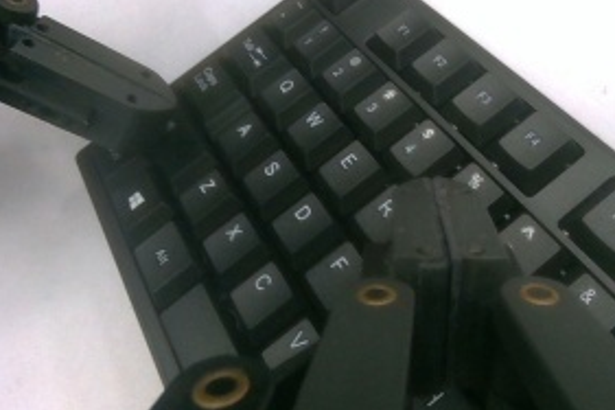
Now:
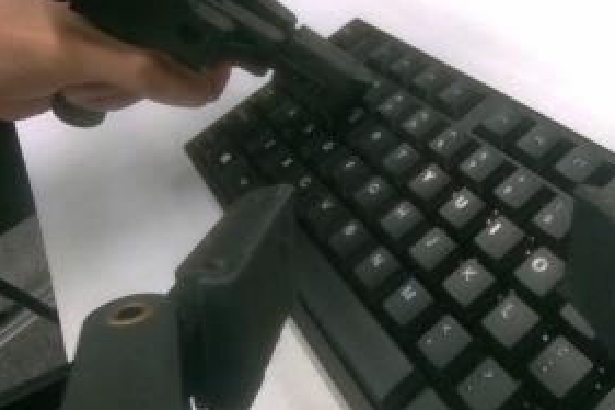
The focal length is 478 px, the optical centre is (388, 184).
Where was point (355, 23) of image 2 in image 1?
out of view
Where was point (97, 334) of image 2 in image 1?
on the gripper
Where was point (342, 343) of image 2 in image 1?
out of view
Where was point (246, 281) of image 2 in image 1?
on the gripper
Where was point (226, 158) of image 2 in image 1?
[137, 201]
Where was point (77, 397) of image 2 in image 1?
on the gripper
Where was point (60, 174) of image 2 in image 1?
out of view
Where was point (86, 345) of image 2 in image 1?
on the gripper
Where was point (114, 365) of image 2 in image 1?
on the gripper
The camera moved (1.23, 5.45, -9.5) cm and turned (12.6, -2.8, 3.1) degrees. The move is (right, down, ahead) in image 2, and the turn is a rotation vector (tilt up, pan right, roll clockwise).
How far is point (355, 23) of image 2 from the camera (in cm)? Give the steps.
Match in image 1: out of view, so can't triangulate
Depth ≈ 28.1 cm
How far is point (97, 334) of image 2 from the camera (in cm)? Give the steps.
Match in image 1: it moves with the camera, so can't triangulate
Depth ≈ 6.1 cm
